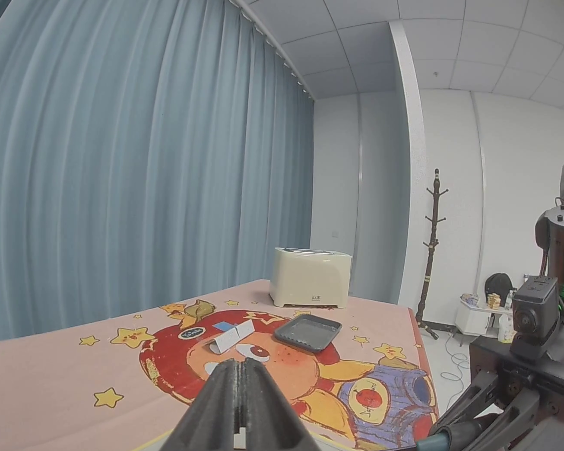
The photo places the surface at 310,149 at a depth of 291.8 cm.
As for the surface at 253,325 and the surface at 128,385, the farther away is the surface at 253,325.
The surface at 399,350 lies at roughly 40.3 cm from the camera.
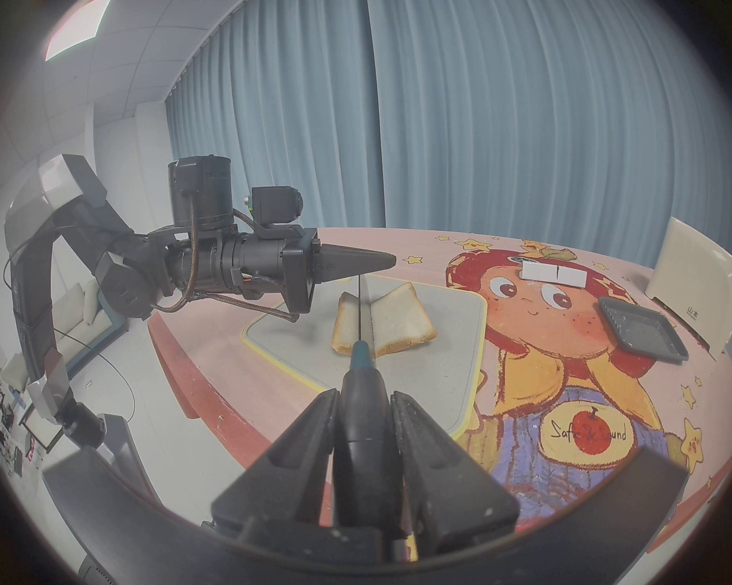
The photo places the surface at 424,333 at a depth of 18.0 cm.
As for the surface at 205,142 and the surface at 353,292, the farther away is the surface at 205,142.
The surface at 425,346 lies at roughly 18.1 cm from the camera.
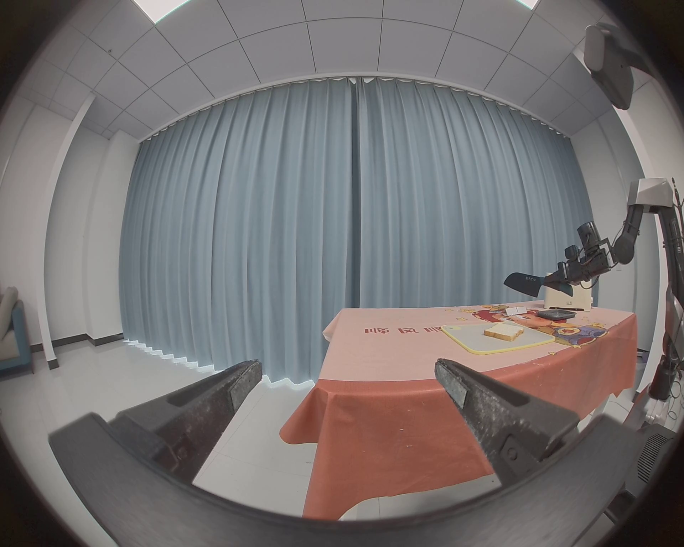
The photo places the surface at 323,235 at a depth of 128.7 cm.
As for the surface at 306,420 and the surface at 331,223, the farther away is the surface at 331,223.
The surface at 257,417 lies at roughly 95.9 cm from the camera.
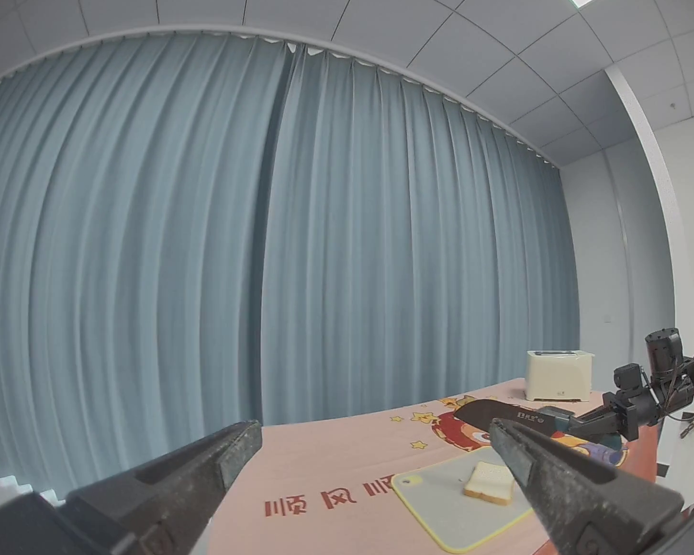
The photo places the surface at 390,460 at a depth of 41.6 cm.
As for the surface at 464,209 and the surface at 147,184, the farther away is the surface at 464,209.
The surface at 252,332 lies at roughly 104.9 cm from the camera.
